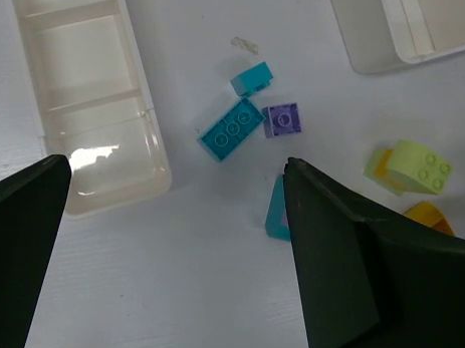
Input: How far does the purple brick @ 282,117 sit from the gripper fingertips?
A) 10.9 inches B) 34.4 inches C) 19.4 inches
Output: A) 10.9 inches
Input: Is the lime green brick @ 414,165 right of the gripper or left of it?
A) left B) right
Output: B) right
Input: How far in front of the tool tip does the lime green brick @ 414,165 sit along the approach axis, ignoring sideways offset?
A) 4.4 inches B) 7.5 inches
Output: A) 4.4 inches
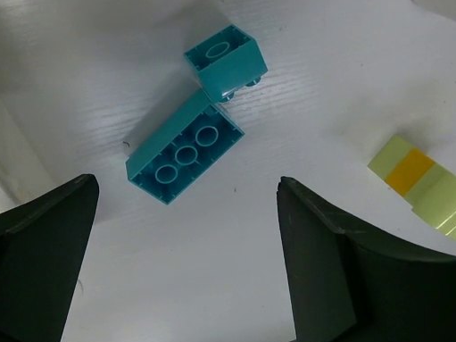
Input: How far does the teal plastic brick @ 198,134 sit from the gripper fingertips?
A) 1.3 inches B) 2.1 inches
Output: B) 2.1 inches
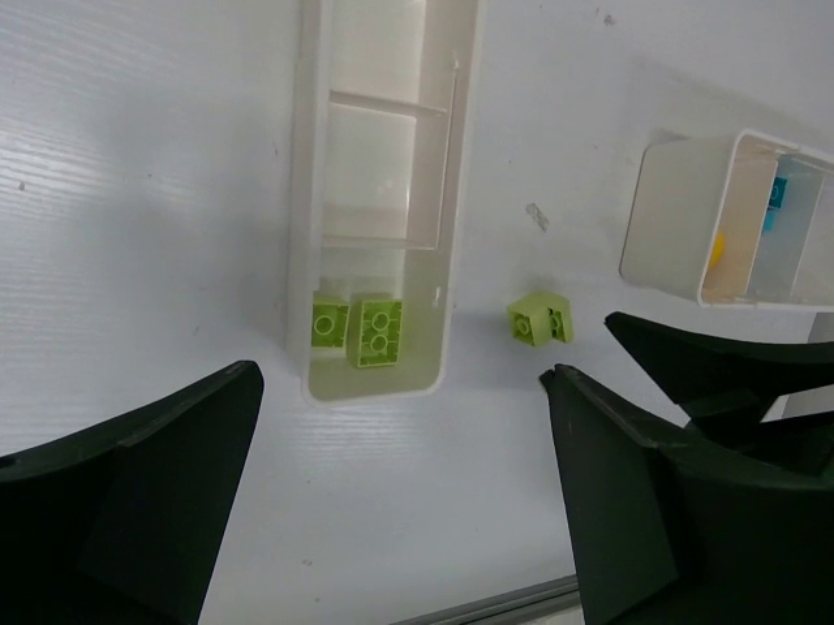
Input: How far does the square lime green lego @ 331,311 sit from the gripper fingertips?
A) 13.9 inches B) 7.6 inches
Output: B) 7.6 inches
